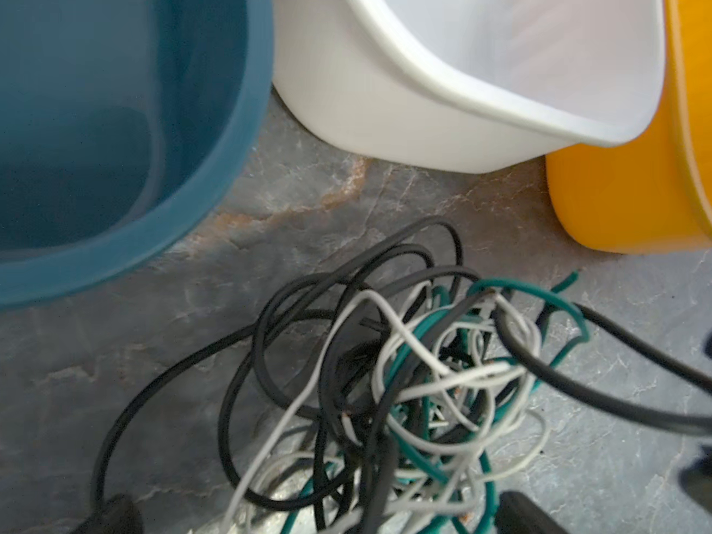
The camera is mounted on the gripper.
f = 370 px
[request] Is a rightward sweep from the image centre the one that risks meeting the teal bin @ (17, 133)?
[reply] no
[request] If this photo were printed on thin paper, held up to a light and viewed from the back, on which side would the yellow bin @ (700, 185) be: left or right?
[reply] left
